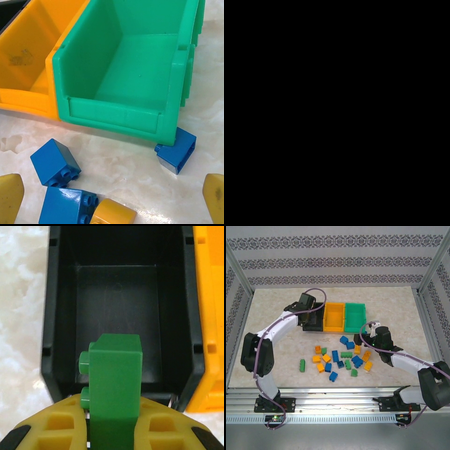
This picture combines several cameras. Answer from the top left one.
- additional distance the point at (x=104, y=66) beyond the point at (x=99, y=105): 2.9 in.
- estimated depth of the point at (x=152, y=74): 9.1 in.
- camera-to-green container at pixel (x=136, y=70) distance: 9.6 in.
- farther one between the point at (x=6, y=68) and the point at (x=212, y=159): The point at (x=6, y=68).
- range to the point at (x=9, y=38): 9.9 in.
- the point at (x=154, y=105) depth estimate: 8.2 in.
